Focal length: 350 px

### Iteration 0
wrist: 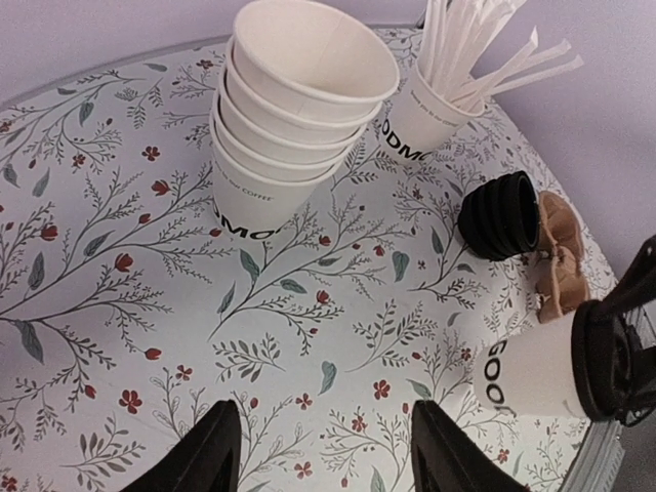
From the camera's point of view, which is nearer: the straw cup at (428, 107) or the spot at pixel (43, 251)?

The spot at pixel (43, 251)

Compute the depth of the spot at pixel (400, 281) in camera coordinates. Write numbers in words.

Thirteen inches

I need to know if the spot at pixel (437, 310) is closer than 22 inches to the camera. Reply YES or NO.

YES

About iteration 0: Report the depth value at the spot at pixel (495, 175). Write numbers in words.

Eighteen inches

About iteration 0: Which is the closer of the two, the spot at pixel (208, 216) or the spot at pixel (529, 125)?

The spot at pixel (208, 216)


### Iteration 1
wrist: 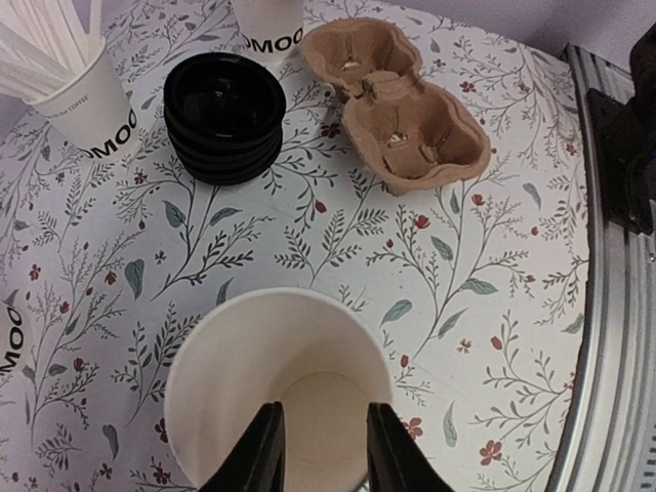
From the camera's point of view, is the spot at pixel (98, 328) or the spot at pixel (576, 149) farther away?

The spot at pixel (576, 149)

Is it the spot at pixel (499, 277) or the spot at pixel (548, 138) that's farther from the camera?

The spot at pixel (548, 138)

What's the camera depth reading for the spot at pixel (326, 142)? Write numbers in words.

Twelve inches

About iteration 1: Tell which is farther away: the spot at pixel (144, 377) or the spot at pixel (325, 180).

The spot at pixel (325, 180)


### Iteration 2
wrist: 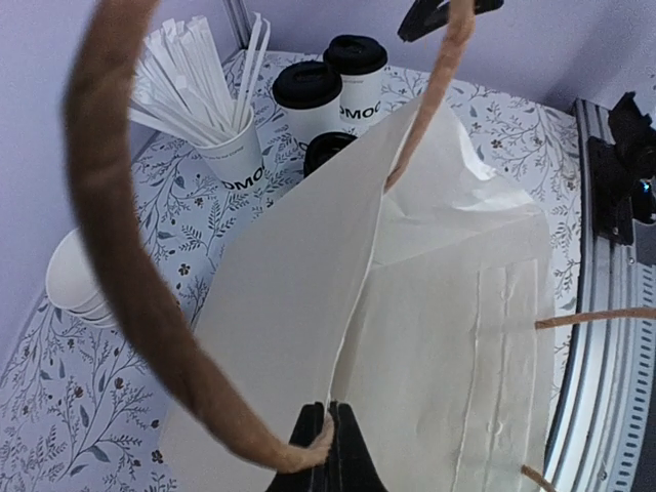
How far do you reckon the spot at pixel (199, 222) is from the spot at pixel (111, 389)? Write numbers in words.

Ten inches

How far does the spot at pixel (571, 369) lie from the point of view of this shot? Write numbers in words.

Twelve inches

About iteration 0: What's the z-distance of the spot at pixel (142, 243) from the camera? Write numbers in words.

Ten inches

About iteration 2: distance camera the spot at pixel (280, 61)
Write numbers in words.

Twenty-five inches

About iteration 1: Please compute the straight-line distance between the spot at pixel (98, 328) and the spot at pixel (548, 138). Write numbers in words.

Eighteen inches

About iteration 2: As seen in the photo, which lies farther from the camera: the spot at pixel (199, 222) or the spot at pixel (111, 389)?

The spot at pixel (199, 222)

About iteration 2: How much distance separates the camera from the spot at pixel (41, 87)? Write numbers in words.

Fourteen inches

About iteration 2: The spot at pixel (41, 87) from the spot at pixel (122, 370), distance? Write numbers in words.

Sixteen inches

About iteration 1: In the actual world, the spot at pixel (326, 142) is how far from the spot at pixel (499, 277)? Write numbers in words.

Seven inches

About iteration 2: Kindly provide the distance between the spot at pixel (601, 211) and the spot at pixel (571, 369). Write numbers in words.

Nine inches

